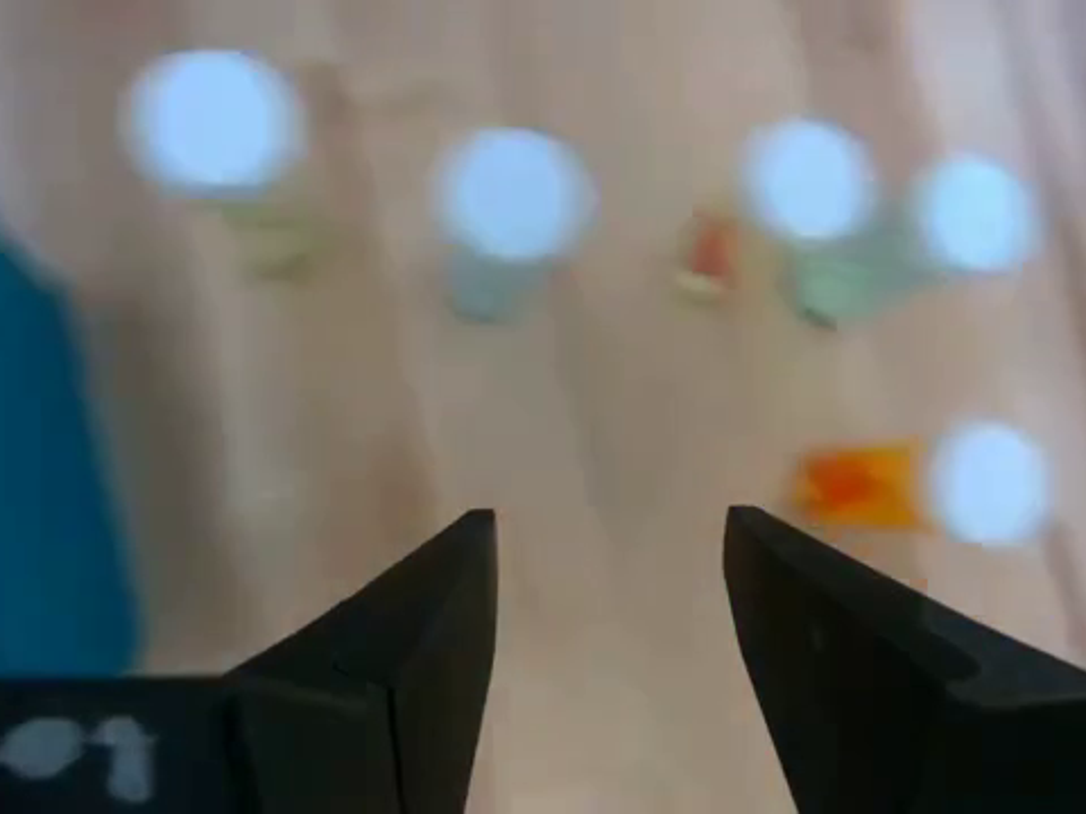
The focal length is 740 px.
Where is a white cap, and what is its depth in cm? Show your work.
Pixel: (514, 193)
Edge pixels: (514, 130), (514, 261)
Apparent size = 261 − 130 = 131 px
True size ≈ 2.6 cm
Depth = focal length × true size ÷ apparent size = 740 × 2.6 ÷ 131 = 14.7 cm
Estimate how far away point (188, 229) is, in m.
0.189
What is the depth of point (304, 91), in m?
0.198
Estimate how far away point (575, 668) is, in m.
0.195
